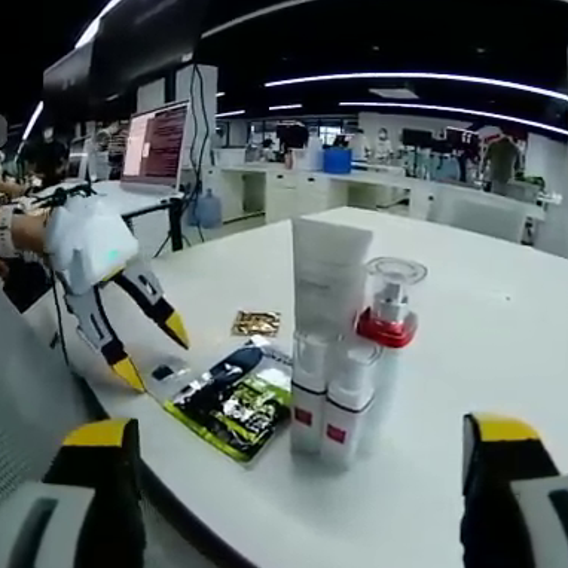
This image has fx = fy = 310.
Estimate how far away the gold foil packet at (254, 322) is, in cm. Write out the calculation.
Actual size ~ 6.6 cm
Opposite edges: (234, 322), (280, 324)
Apparent size = sqrt((280 - 234)**2 + (324 - 322)**2) = 46 px
Distance from the camera = focal length * actual size / apparent size = 310 * 6.6 / 46 = 44.5 cm
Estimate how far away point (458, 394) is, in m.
0.299
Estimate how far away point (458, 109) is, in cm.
423.5
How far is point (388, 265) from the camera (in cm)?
19.8
